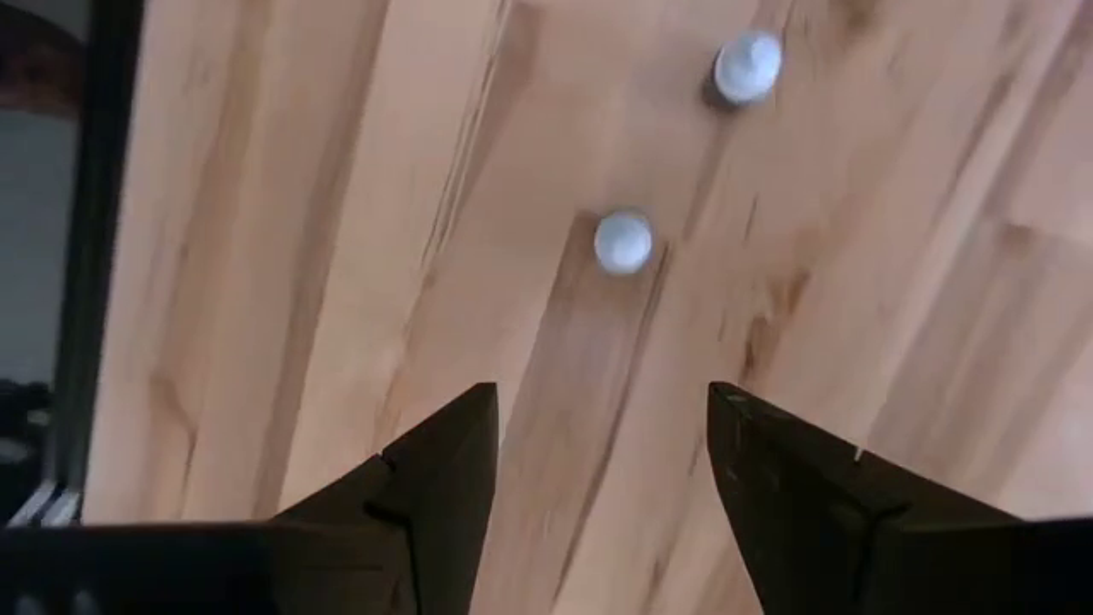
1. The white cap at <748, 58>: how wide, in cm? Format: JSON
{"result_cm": 1.8}
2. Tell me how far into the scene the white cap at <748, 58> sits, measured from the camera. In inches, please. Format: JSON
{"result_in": 6.0}
